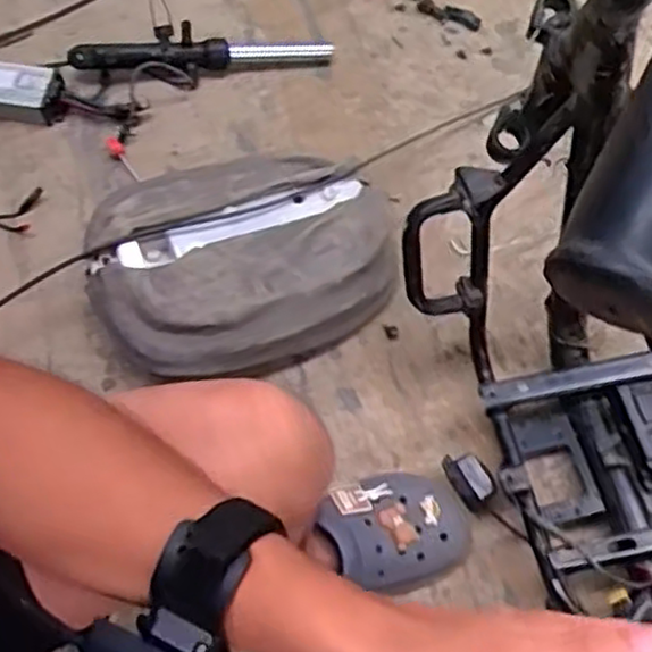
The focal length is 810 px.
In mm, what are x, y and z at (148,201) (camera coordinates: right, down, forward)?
(-195, -137, 878)

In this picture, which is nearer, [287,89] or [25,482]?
[25,482]

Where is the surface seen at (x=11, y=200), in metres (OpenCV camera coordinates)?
(-0.375, -0.150, 0.952)

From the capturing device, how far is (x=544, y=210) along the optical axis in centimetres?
100.3

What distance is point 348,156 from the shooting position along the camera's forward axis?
3.382 ft

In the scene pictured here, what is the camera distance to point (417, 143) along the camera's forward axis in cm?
102.2

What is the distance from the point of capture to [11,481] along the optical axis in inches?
14.26

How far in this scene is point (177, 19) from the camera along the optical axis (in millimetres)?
1042

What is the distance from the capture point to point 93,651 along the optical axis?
35.6 cm

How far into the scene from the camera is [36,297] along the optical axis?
0.88 m

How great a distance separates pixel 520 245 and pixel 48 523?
0.76 meters

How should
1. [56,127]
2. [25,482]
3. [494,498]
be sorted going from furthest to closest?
[56,127] > [494,498] > [25,482]

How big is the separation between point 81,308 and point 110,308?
0.234ft

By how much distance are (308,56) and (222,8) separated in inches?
5.80

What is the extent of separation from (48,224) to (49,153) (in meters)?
0.10

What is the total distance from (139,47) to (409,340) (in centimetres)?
49.4

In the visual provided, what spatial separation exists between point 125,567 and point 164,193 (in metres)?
0.60

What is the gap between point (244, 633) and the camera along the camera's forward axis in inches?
13.35

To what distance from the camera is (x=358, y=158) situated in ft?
3.35

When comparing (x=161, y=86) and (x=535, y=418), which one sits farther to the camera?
(x=161, y=86)

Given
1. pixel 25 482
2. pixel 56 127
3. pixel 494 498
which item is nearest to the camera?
pixel 25 482

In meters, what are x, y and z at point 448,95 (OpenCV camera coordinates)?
(0.161, -0.303, 1.050)

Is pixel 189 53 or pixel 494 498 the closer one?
pixel 494 498
